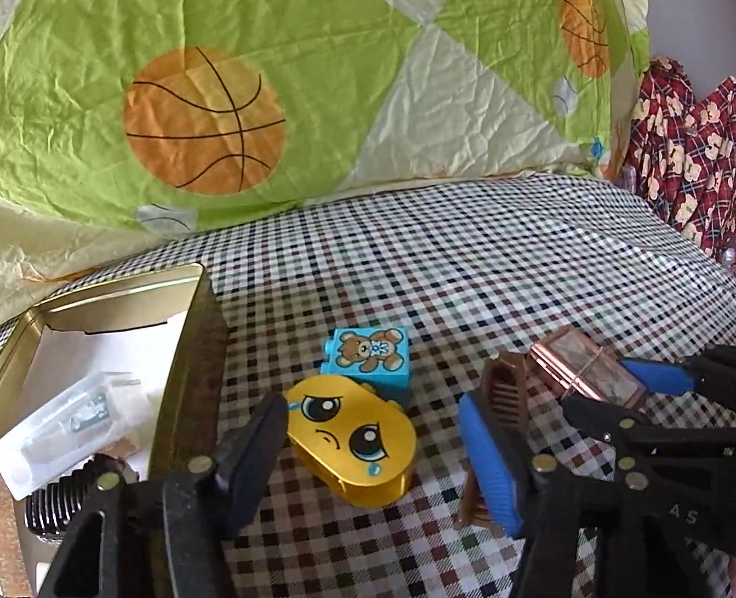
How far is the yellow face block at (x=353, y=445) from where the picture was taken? Approximately 12.0 cm.
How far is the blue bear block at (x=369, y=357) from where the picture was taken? Approximately 15.5 cm.
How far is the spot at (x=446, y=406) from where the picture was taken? Approximately 16.5 cm.
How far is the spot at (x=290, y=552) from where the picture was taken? Approximately 10.8 cm.
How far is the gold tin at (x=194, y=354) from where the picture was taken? Approximately 15.4 cm.
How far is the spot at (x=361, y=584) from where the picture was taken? Approximately 9.7 cm.
